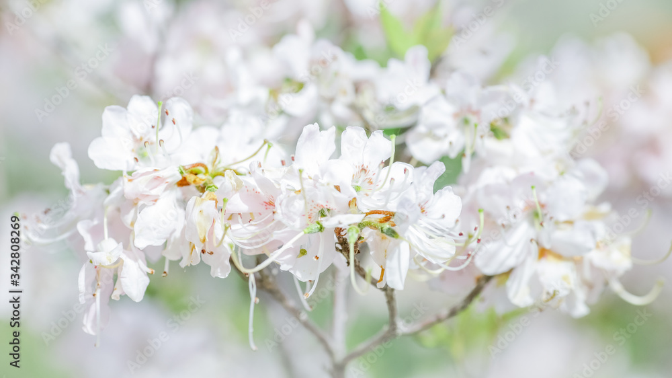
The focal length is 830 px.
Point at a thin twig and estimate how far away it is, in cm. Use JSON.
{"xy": [451, 310], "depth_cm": 32.0}
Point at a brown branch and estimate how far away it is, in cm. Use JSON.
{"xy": [289, 308], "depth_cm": 32.6}
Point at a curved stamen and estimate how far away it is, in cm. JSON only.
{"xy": [252, 304], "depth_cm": 28.7}
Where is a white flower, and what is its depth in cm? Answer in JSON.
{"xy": [140, 134], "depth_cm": 29.7}
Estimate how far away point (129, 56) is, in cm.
47.9
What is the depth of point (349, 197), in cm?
26.5
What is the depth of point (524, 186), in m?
0.314
